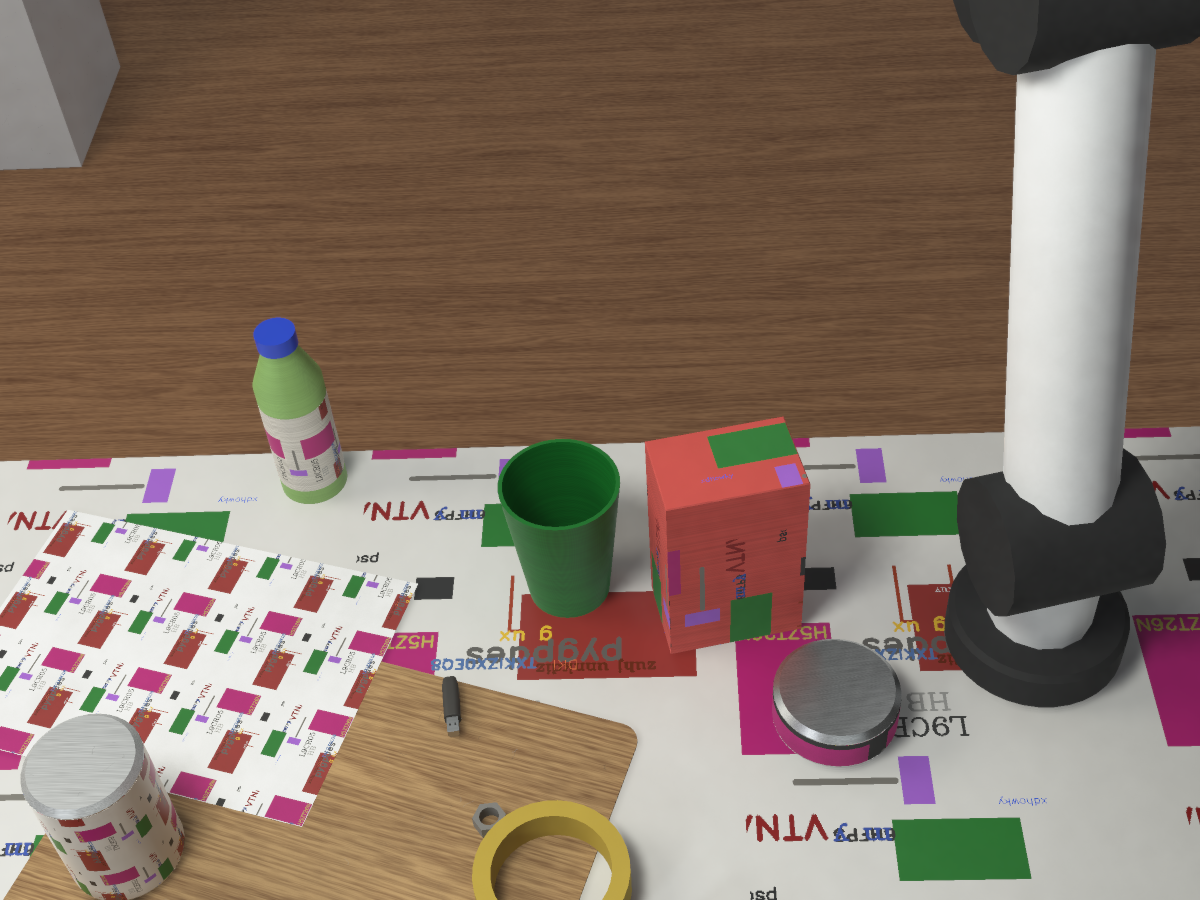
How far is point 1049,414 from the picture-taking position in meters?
0.948

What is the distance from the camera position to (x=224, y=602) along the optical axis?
3.857ft

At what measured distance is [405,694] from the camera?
1.111m

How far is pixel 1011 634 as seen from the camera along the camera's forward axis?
1.071 metres

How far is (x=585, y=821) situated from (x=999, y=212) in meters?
1.660

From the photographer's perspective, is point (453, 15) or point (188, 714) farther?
point (453, 15)

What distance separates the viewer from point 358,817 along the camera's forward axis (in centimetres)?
104.5

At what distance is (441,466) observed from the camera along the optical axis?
126.1cm

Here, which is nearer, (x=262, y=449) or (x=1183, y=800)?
(x=1183, y=800)

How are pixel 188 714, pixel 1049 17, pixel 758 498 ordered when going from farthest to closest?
1. pixel 188 714
2. pixel 758 498
3. pixel 1049 17

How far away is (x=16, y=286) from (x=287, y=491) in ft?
4.540

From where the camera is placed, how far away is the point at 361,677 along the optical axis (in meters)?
1.122

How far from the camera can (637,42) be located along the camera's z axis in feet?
9.191

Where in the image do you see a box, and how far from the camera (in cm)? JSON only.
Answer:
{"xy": [727, 533], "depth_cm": 103.9}

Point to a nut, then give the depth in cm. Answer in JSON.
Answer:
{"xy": [484, 813], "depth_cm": 103.7}

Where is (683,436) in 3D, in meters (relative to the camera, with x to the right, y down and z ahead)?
(0.056, -0.009, 1.054)

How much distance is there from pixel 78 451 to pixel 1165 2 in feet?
5.631

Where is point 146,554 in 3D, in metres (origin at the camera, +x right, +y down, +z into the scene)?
(-0.347, 0.080, 1.212)

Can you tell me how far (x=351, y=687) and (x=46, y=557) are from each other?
11.07 inches
